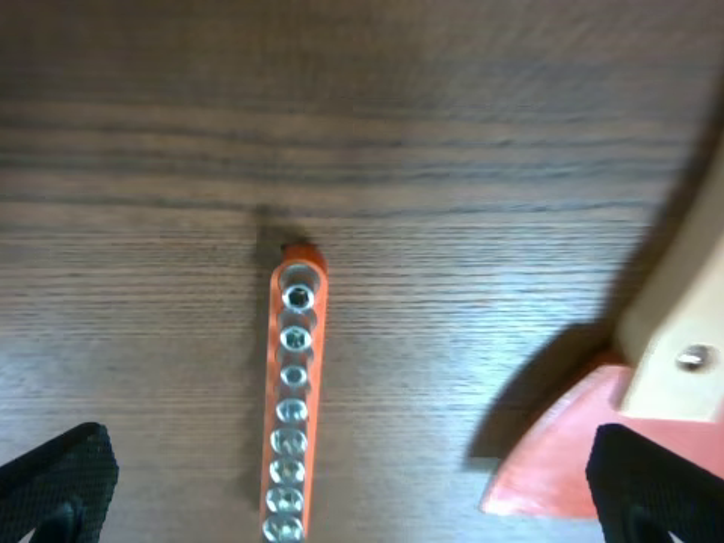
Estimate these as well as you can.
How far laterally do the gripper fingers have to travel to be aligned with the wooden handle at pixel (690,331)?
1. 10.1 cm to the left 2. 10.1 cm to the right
2
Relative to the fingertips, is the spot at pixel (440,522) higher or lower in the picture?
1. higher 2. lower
2
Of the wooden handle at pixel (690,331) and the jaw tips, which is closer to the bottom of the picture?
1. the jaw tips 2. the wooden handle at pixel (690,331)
1
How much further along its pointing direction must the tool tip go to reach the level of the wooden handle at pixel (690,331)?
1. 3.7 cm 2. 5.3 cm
2
